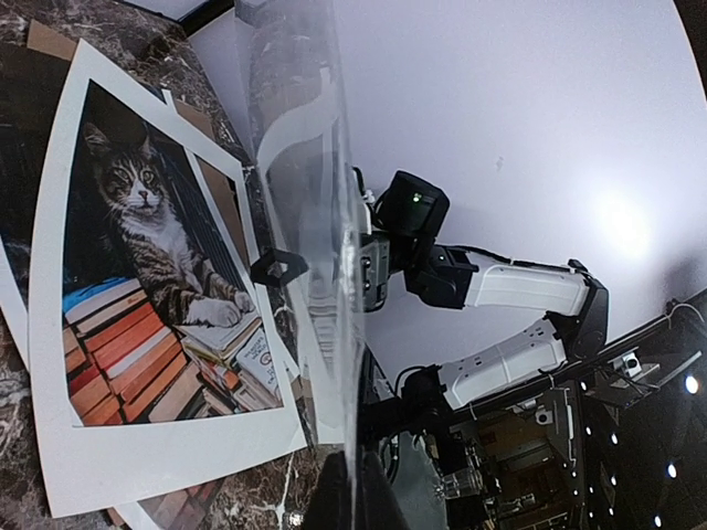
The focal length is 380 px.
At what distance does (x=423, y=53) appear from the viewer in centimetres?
58.4

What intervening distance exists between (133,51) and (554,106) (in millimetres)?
684

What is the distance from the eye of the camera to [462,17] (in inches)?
21.69

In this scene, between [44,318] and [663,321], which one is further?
[663,321]

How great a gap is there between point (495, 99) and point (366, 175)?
27.6 centimetres

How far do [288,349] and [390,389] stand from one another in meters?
0.428

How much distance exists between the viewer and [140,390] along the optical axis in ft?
0.750

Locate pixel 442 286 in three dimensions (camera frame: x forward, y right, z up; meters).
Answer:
(0.426, 0.113, -0.023)

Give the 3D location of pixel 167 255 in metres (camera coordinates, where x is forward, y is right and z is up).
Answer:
(0.318, -0.159, 0.010)

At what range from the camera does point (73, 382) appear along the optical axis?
0.181 metres

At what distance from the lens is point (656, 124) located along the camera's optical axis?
0.557 meters

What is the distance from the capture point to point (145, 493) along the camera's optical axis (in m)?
0.192

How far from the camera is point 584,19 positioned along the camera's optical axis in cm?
51.3

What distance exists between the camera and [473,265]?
1.426 ft

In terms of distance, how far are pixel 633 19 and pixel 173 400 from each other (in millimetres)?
958

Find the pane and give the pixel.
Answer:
(320, 221)

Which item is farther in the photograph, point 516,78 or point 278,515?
point 516,78

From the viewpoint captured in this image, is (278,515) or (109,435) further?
(278,515)
